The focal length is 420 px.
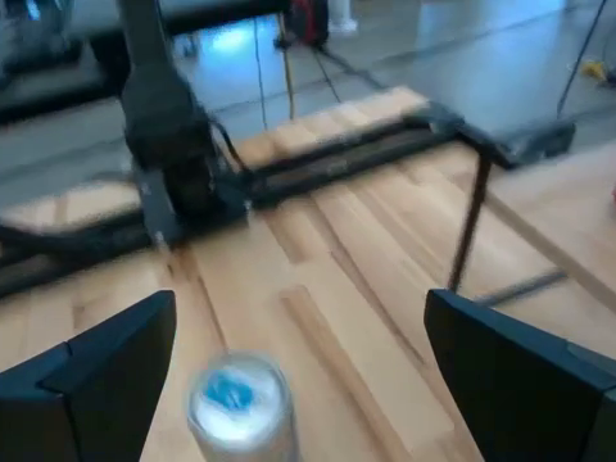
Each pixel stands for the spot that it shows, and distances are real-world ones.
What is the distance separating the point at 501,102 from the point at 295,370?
2.460 metres

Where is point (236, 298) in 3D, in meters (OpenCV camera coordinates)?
(-0.072, 0.067, 0.413)

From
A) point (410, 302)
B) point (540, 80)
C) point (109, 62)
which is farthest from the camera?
point (540, 80)

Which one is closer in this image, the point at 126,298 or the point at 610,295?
the point at 610,295

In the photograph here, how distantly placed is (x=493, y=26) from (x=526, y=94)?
1131mm

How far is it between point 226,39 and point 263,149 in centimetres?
330.5

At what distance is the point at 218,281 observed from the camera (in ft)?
1.410

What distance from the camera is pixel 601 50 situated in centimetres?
274.9

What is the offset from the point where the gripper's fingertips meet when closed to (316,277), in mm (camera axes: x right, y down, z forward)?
(8, 28, 316)

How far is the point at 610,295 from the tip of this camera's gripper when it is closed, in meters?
0.185

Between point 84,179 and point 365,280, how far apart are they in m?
2.121

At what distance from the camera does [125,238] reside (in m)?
0.458

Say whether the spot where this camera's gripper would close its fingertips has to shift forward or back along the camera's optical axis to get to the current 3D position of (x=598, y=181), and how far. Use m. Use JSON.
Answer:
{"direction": "forward", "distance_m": 0.167}

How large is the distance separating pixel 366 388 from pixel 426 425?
0.050m

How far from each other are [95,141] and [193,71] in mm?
1035

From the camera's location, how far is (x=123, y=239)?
45.7 cm

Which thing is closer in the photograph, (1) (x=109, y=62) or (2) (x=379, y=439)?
(2) (x=379, y=439)

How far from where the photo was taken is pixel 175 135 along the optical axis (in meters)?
0.395

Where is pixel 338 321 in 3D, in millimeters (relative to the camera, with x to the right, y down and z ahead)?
(27, 83, 386)

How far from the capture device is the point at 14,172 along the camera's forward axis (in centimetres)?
221.7

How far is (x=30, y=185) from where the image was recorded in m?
2.117

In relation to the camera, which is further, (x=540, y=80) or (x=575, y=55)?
(x=575, y=55)

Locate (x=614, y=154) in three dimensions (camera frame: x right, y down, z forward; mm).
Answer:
(201, -50, 296)

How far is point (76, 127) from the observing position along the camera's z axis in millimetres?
2573

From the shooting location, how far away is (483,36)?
10.285ft

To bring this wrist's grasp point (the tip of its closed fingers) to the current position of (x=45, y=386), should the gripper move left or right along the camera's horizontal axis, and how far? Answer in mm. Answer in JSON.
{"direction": "left", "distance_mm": 37}

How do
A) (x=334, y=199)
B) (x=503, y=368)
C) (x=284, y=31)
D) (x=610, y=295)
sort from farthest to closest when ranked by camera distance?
1. (x=284, y=31)
2. (x=334, y=199)
3. (x=610, y=295)
4. (x=503, y=368)
